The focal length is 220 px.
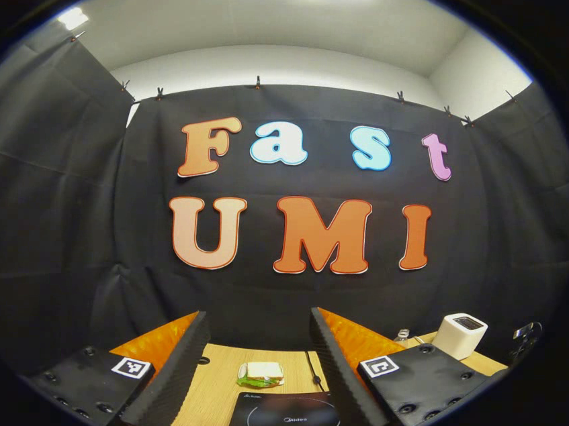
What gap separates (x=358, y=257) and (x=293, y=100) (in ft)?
2.583

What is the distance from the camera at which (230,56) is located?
1.053 m

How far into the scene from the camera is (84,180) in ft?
1.730

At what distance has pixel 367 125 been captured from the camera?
799 millimetres

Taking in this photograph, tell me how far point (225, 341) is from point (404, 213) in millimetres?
857

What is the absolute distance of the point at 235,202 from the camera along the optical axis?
716 millimetres

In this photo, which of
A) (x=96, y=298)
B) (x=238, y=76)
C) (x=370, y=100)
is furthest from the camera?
(x=238, y=76)

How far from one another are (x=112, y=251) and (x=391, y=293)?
3.577 feet

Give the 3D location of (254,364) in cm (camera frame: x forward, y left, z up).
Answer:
(48.0, 6.6, -50.8)

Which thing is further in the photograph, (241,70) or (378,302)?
(241,70)

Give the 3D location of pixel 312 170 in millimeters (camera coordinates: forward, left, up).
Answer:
(742, -100, 169)

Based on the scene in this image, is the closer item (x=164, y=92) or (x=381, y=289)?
(x=381, y=289)

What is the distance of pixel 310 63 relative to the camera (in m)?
1.043

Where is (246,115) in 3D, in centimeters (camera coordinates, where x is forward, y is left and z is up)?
(82.7, 15.1, 47.7)

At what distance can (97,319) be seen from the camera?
430 mm

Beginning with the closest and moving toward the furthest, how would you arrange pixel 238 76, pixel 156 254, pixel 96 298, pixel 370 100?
pixel 96 298 < pixel 156 254 < pixel 370 100 < pixel 238 76

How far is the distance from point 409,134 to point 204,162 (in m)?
0.893

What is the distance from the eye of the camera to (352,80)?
3.353 feet

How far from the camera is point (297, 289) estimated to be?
0.680m

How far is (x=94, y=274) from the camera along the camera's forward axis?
1.609 ft

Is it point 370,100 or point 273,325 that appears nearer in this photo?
point 273,325

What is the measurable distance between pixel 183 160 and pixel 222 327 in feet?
2.470

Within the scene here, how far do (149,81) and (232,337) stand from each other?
176.6 centimetres
